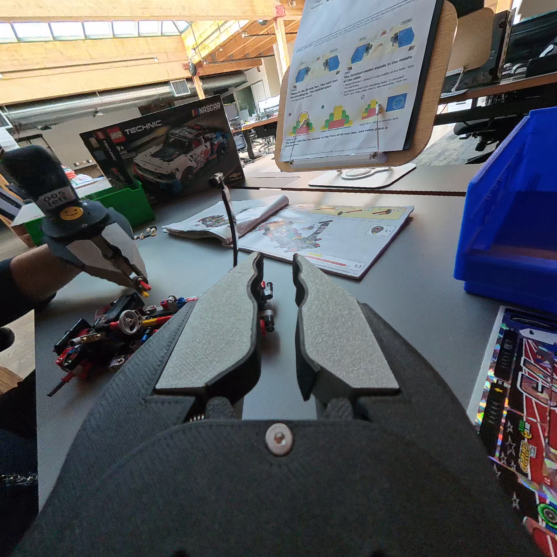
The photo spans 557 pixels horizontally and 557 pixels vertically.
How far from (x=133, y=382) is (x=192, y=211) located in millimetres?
702

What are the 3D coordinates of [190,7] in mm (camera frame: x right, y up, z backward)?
(-1714, 5261, -4535)

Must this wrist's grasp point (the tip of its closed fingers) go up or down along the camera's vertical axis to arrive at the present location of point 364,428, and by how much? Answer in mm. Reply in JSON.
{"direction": "down", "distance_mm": 47}

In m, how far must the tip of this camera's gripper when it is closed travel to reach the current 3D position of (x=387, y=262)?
0.188

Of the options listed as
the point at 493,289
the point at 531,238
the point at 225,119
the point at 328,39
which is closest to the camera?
the point at 493,289

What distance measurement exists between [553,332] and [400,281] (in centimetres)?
11.3

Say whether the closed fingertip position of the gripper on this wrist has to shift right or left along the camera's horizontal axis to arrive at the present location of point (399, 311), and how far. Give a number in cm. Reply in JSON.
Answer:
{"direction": "right", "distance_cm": 11.4}

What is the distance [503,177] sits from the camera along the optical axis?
9.40 inches

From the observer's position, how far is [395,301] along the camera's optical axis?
0.231 meters

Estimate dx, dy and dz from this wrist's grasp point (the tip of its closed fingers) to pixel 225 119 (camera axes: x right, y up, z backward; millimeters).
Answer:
(-176, 517, -628)

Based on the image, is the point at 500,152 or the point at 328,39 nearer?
the point at 500,152

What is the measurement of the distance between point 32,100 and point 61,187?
740.1 cm

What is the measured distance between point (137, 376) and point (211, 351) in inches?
0.81

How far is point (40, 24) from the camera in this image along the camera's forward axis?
4.390 meters

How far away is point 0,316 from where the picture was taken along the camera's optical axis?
1.151 ft

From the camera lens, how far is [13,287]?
0.346 metres

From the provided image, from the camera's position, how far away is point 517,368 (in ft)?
0.520

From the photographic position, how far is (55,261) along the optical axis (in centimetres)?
35.4

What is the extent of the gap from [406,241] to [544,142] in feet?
0.710

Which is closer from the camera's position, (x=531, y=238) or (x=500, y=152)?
(x=500, y=152)

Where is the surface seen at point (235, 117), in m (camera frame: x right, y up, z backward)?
(-0.918, 3.416, -4.944)

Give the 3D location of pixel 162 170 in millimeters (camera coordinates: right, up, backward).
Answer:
(-409, 380, -823)

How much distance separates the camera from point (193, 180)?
859 mm

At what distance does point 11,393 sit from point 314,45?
2.770 feet

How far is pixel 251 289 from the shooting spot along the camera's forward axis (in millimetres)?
102

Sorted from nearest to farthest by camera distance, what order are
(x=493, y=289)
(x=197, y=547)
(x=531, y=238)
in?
(x=197, y=547) < (x=493, y=289) < (x=531, y=238)

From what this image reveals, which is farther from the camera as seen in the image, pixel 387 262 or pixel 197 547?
pixel 387 262
